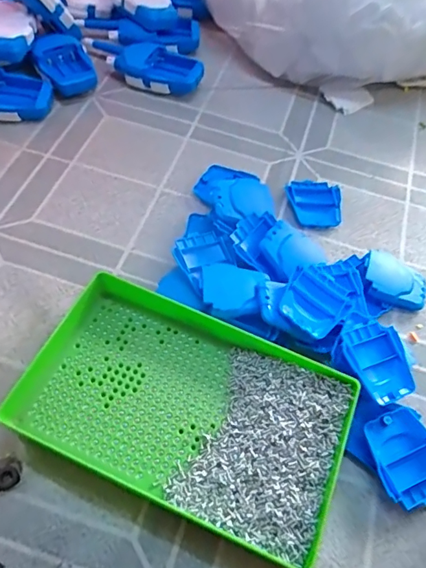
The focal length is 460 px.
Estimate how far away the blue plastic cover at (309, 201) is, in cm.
51.2
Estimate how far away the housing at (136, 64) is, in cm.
60.3
